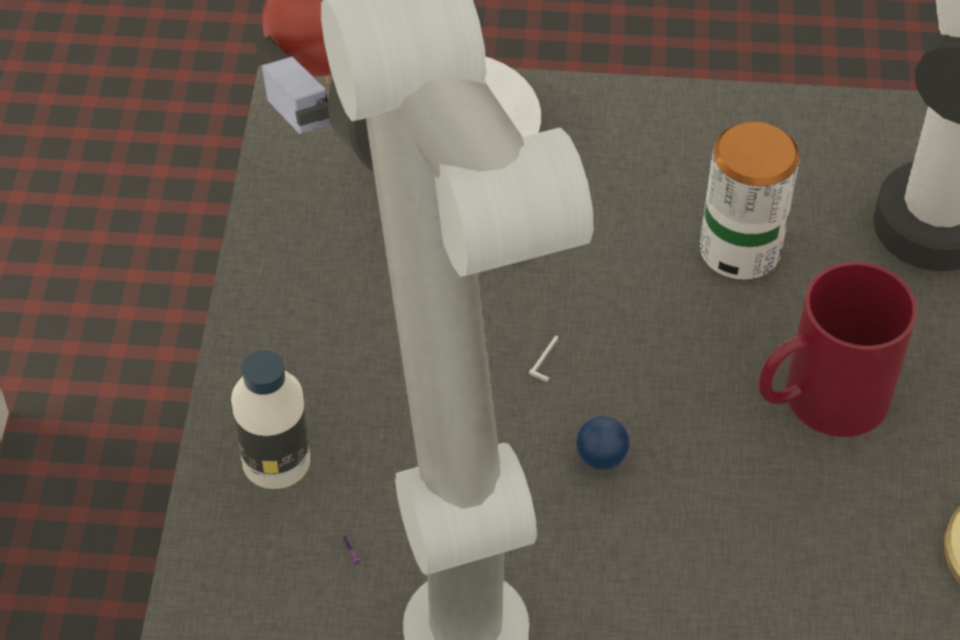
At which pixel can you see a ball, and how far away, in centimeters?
[602, 442], 143.2 centimeters

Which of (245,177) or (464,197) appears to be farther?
(245,177)

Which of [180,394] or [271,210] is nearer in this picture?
[271,210]

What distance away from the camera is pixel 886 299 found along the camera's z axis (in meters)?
1.454

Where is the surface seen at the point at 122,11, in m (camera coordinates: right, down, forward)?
(-0.483, -0.417, 2.638)

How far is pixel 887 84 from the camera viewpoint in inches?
100.73

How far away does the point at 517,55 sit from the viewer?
258.9cm

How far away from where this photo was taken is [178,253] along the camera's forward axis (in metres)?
2.380

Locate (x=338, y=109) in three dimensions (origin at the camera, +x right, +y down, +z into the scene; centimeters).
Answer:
(-8.4, -12.5, 115.8)

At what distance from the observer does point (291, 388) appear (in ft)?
4.557

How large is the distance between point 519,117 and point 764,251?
256 millimetres

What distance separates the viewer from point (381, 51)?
100.6 centimetres

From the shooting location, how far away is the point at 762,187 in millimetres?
1479

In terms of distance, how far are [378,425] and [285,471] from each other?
0.290 feet

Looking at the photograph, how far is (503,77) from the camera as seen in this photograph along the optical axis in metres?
1.687

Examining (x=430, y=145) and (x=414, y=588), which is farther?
(x=414, y=588)

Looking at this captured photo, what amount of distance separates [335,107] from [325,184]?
474 millimetres

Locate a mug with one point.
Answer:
(837, 369)

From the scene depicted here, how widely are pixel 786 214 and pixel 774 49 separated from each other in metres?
1.116
